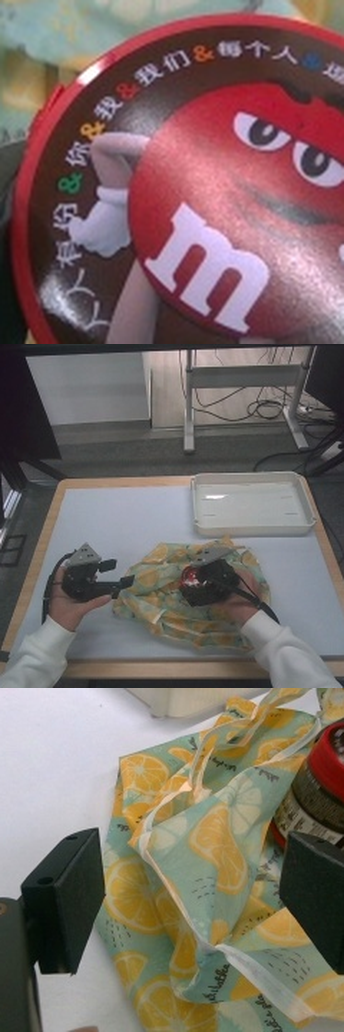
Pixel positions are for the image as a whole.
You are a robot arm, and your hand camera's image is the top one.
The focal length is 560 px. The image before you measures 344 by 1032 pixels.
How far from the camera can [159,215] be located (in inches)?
2.94

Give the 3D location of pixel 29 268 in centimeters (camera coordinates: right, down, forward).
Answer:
(-1.9, 1.3, 7.4)

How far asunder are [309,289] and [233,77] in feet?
0.106

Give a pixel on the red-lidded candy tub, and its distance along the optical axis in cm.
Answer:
[248, 230], 7.4 cm

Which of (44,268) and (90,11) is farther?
(90,11)

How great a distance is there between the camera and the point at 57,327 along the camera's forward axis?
2.82 inches

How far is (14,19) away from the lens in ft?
0.480

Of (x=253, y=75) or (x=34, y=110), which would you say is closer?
(x=253, y=75)

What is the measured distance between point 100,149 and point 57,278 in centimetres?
1.9

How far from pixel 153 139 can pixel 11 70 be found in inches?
3.70

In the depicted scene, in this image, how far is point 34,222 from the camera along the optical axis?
7.6 centimetres

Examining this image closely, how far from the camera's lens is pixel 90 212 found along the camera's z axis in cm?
7.6

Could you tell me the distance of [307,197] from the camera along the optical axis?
75mm

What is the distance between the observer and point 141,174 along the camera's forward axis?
7.7 cm

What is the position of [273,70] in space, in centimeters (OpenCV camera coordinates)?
(1.5, -1.5, 8.2)

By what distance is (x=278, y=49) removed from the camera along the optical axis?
83 mm
